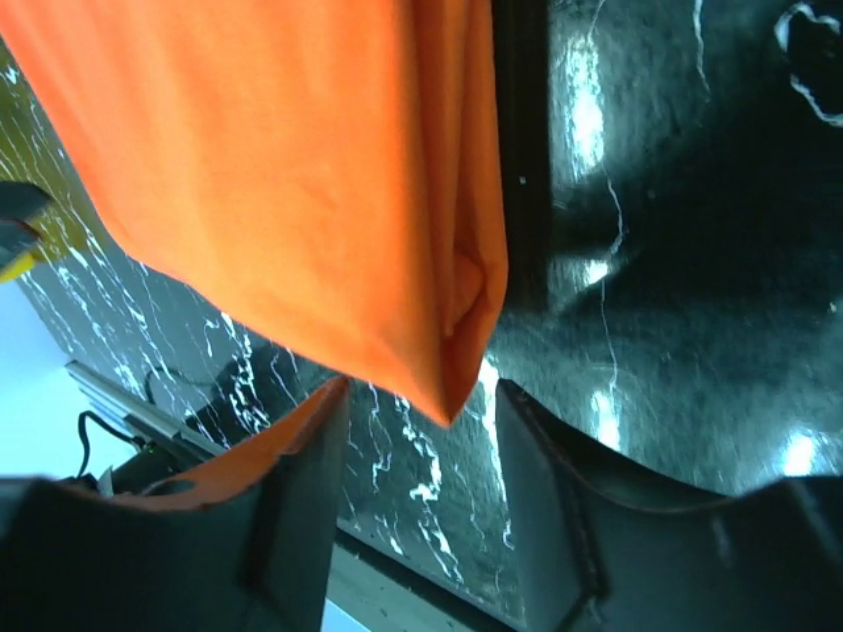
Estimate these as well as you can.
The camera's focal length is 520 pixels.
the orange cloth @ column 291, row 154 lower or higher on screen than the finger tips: Higher.
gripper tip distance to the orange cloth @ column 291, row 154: 7.2 cm.
